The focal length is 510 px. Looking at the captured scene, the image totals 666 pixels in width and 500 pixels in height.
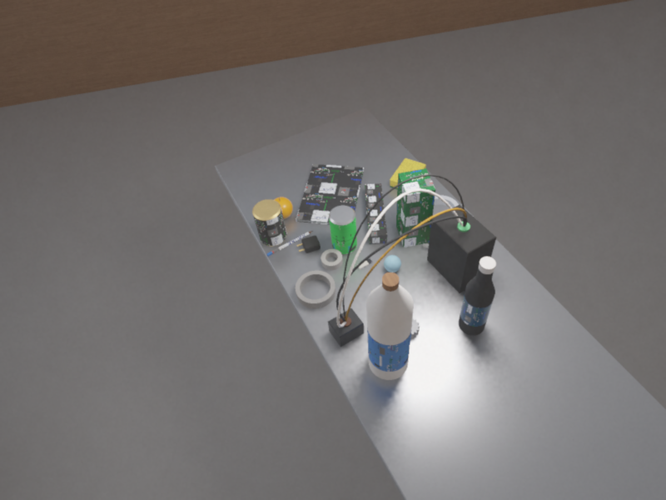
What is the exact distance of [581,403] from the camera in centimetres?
103.3

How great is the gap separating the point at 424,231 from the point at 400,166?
10.83 inches

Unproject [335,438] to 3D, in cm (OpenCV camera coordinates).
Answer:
(1.0, 67.6, 181.7)

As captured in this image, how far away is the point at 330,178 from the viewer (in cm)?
149.5

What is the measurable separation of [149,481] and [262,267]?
97.5 centimetres

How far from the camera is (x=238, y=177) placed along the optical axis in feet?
5.07

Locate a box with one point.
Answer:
[380,227]

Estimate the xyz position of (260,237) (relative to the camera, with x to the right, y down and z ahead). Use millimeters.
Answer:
(-195, -32, 1354)

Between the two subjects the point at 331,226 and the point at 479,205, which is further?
the point at 479,205

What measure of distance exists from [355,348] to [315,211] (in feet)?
1.44

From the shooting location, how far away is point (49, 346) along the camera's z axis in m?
2.15

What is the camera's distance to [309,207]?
1.43 m

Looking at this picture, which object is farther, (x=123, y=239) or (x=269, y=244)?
(x=123, y=239)

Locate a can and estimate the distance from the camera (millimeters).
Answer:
(343, 228), 1241 millimeters

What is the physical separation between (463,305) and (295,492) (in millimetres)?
1017

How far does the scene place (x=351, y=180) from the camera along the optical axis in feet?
4.87

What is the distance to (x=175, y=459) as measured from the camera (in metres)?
1.81

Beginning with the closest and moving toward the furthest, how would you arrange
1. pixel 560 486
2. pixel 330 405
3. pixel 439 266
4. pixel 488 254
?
pixel 560 486 < pixel 488 254 < pixel 439 266 < pixel 330 405

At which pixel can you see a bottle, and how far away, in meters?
(389, 327), 0.926 meters

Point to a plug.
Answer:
(310,244)

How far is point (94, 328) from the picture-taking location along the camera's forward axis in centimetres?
218.9
